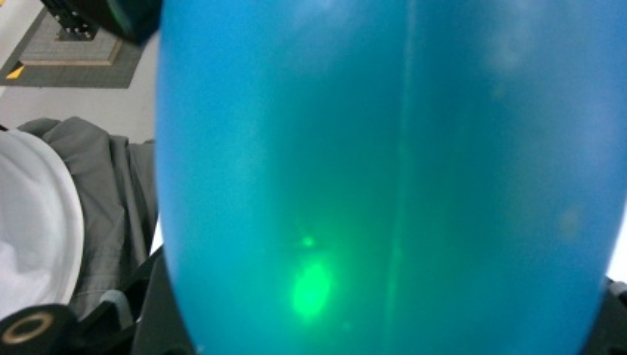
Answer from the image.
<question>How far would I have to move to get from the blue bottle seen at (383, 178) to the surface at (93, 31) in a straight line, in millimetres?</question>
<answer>1832</answer>
